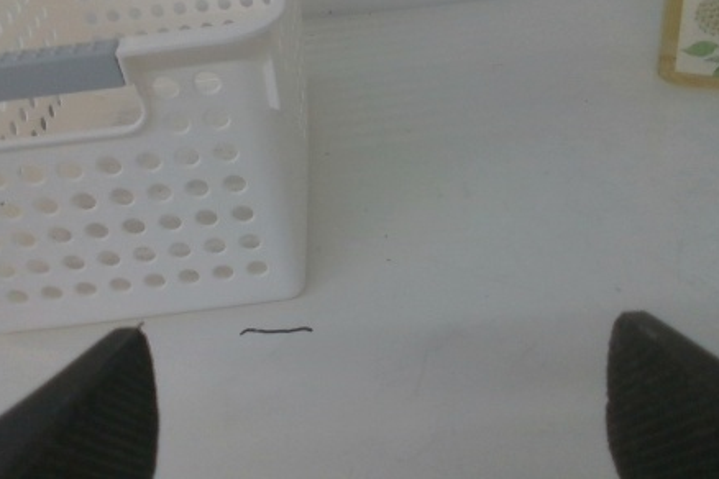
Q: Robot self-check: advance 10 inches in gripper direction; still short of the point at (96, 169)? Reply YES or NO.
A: NO.
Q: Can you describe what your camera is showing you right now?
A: A white plastic container with rows of round holes and a grey handle stands at the upper left of a pale surface. Part of a yellowish item with a leafy label shows at the top right corner, and a short dark line is visible on the surface in front of the container. My two dark gripper fingers show at the lower corners, with nothing between them.
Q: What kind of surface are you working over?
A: It is a flat, whitish surface with a few small dark specks.
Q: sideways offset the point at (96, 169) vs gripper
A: 4.0 inches to the left.
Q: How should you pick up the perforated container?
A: By its grey handle or upper rim.
